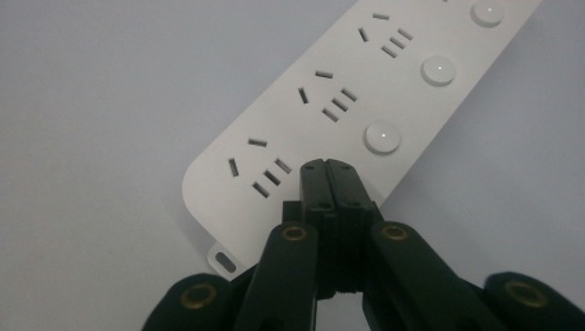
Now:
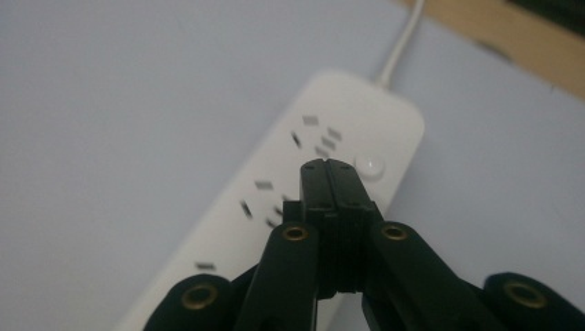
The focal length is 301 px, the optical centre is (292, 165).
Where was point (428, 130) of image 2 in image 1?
[538, 13]
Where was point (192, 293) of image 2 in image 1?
on the gripper
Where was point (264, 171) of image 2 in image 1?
[382, 5]
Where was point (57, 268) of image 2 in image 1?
[174, 81]
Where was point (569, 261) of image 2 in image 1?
out of view
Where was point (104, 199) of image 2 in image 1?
[213, 31]
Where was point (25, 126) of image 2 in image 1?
out of view
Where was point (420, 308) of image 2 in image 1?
on the gripper
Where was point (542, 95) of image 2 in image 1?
out of view
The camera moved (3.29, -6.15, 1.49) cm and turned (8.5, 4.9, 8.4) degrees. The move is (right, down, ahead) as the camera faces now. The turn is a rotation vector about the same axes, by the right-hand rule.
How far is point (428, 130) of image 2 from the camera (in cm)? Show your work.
Same point in image 1: (538, 13)
Lens distortion: small
With the camera's turn undone = (538, 13) rotated by (-8.5, -4.9, -8.4) degrees = (466, 44)
Parallax in y = 44 − 130 = -86 px
Pixels from centre = 44 − 165 = -121 px
Depth = (focal length × move down − pixels from centre × move ahead) / parallax = (301 × (-6.15) − (-121) × 1.49) / (-86) = (-1851.15 − (-180.29)) / (-86) = -1670.86 / (-86) = 19.4 cm
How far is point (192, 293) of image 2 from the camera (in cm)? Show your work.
Same point in image 1: it moves with the camera, so can't triangulate
Depth ≈ 5.5 cm
